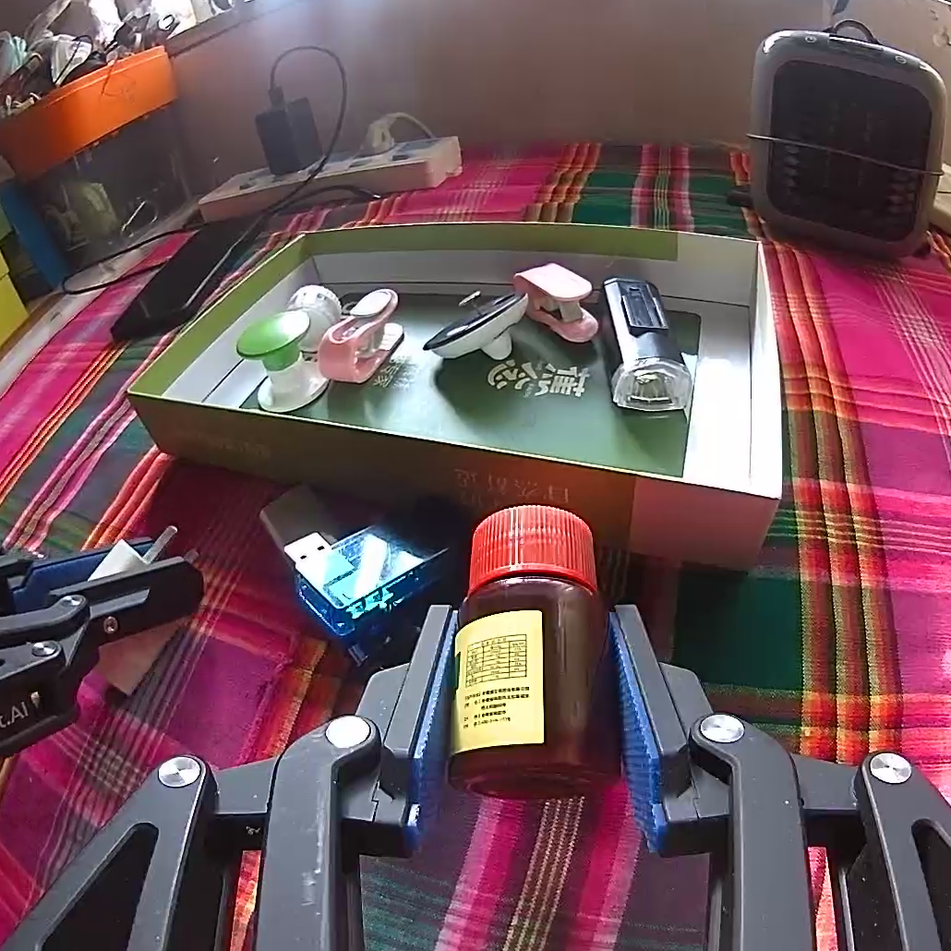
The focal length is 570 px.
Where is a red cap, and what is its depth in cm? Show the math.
Position in the image: (523, 541)
Edges: (471, 549), (593, 547)
Apparent size = √((593 − 471)² + (549 − 547)²) = 122 px
Actual size ≈ 2.5 cm
Depth = focal length × actual size / apparent size = 570 × 2.5 / 122 = 11.7 cm
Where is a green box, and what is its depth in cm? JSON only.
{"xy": [667, 490], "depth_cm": 14.0}
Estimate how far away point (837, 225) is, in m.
0.274
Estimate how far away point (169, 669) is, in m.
0.151
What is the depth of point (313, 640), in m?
0.156
